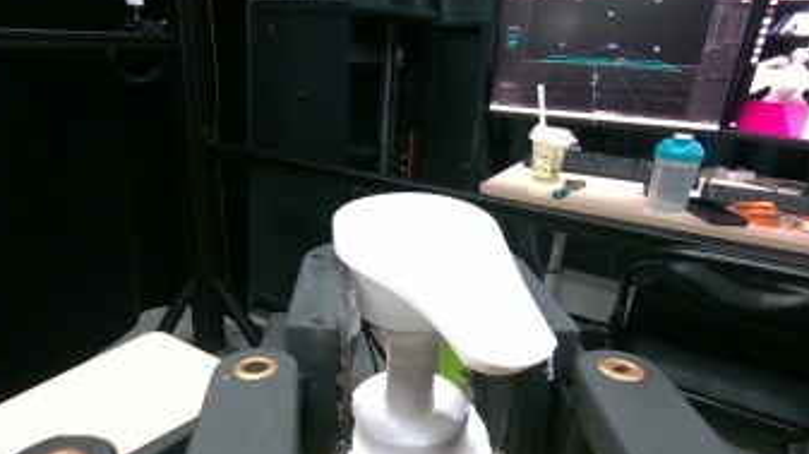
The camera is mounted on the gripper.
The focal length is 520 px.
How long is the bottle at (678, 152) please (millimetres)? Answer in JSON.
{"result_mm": 156}
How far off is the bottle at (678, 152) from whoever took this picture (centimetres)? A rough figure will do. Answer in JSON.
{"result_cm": 103}
